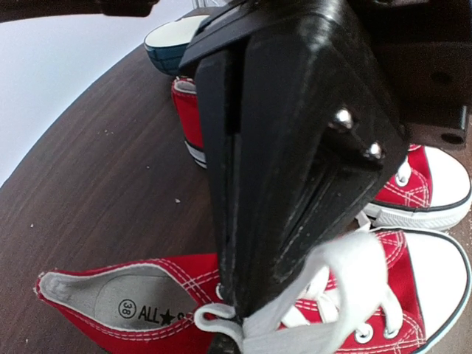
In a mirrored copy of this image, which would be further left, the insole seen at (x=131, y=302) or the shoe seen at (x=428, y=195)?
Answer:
the shoe
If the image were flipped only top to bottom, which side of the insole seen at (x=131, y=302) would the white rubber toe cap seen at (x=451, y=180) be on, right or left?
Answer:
right
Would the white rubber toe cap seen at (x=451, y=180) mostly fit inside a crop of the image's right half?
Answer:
yes
